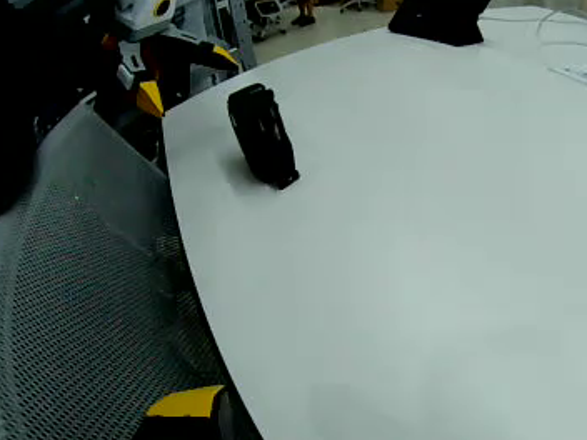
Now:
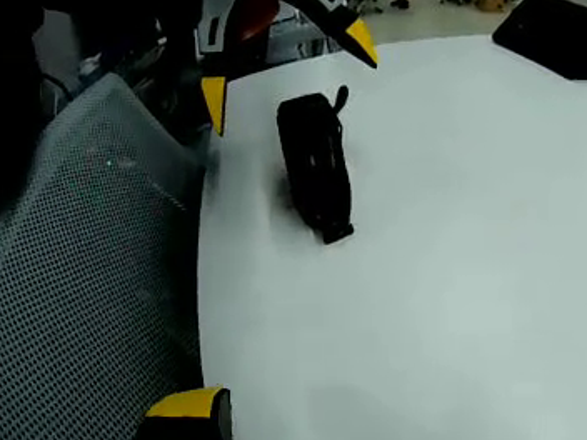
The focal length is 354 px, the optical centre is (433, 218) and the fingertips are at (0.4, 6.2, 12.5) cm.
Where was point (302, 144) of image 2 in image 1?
[251, 116]
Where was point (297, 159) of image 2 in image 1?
[248, 129]
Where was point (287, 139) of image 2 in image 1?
[237, 119]
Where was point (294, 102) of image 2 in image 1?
[239, 93]
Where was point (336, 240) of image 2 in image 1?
[287, 186]
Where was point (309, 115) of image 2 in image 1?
[252, 99]
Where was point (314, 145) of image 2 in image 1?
[261, 115]
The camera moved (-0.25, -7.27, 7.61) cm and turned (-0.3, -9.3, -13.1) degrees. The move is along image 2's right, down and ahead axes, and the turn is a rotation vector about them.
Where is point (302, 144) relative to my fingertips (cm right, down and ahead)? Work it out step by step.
Same point in image 1: (251, 116)
Lens distortion: too large to triangulate
Estimated depth ≈ 24.6 cm
Right of the camera ≈ -9.7 cm
Down from the camera ≈ -5.6 cm
From the fingertips = (right, down, depth) - fingertips = (-9.7, -5.6, 24.6) - (0.4, 6.2, 12.5) = (-10.1, -11.8, 12.1) cm
Would closing now pinch that exact spot? no
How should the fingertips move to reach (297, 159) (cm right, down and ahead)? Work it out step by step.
Same point in image 1: (248, 129)
Lens distortion: too large to triangulate
Estimated depth ≈ 24.9 cm
Right of the camera ≈ -10.2 cm
Down from the camera ≈ -4.5 cm
From the fingertips = (right, down, depth) - fingertips = (-10.2, -4.5, 24.9) - (0.4, 6.2, 12.5) = (-10.6, -10.7, 12.4) cm
Would closing now pinch that exact spot? no
